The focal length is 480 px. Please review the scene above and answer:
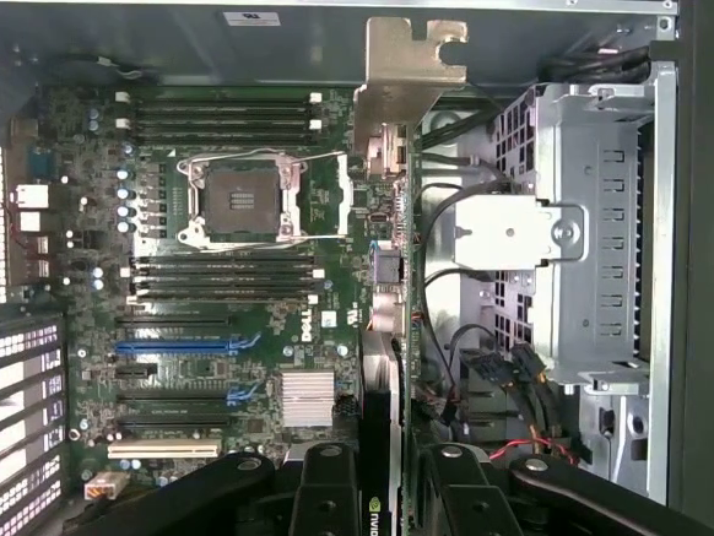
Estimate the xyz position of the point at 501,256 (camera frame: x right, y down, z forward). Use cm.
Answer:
(9.4, -0.7, 31.3)

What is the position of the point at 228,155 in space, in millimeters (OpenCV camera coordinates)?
(-101, -89, 381)

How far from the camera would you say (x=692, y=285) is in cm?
24.7

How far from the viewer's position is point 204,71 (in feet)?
1.181

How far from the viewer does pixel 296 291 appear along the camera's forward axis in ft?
1.271

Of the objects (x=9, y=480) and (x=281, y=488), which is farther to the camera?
(x=9, y=480)

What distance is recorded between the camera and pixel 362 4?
9.39 inches

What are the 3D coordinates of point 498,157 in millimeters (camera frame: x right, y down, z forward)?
(115, -90, 391)

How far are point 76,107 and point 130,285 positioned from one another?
0.149m

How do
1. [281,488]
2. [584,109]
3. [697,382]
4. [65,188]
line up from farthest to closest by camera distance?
1. [65,188]
2. [584,109]
3. [697,382]
4. [281,488]

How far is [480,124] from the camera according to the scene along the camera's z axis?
40.3 cm

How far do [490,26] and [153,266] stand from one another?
0.296 meters

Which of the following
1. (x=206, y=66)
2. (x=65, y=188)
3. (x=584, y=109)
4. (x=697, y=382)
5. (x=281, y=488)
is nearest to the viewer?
(x=281, y=488)

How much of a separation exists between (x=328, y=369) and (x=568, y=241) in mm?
204

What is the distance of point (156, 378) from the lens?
39.0cm

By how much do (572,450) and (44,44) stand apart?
0.426 m

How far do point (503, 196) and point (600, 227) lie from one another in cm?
6.7

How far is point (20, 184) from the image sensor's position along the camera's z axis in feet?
1.179

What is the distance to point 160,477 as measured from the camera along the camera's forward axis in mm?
390

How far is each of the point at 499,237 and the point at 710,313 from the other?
0.121 meters

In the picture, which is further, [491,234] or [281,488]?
[491,234]

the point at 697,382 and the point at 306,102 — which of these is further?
the point at 306,102

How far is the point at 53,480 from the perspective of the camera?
36.9 centimetres
